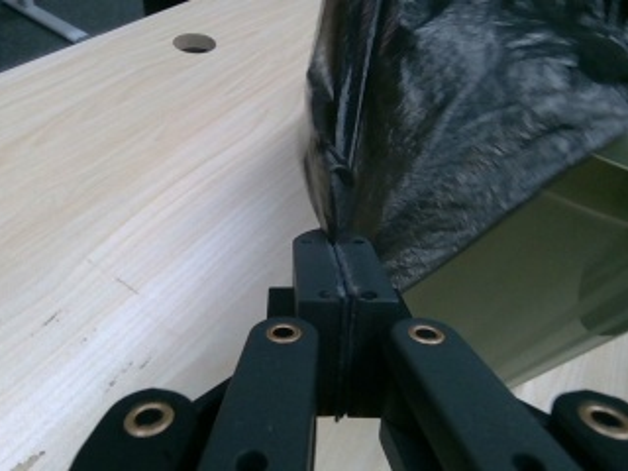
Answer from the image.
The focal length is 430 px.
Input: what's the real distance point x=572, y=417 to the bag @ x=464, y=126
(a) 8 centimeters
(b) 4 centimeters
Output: a
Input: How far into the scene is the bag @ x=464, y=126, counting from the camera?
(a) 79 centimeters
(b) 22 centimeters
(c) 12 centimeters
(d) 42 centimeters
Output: c
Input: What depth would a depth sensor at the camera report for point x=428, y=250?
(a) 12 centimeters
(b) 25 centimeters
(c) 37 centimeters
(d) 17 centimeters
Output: a
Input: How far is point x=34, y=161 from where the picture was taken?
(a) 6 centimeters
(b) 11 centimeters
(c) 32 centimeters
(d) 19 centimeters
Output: c
